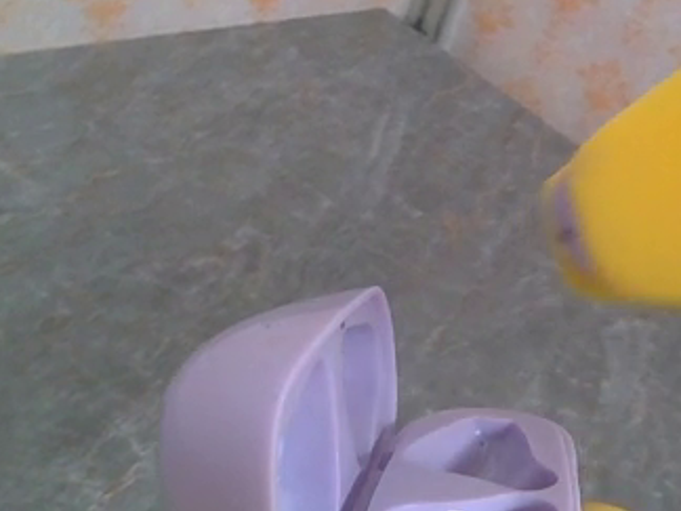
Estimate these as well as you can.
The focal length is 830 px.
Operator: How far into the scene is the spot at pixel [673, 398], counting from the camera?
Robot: Roughly 47.9 cm.
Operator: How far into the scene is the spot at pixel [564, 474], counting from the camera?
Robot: Roughly 8.0 cm.
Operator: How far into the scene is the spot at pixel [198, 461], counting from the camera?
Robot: Roughly 6.4 cm.
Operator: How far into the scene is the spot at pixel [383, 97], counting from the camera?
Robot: Roughly 66.6 cm.
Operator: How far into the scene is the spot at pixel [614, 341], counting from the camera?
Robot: Roughly 50.5 cm.
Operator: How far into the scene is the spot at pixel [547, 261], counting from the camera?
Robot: Roughly 55.3 cm.
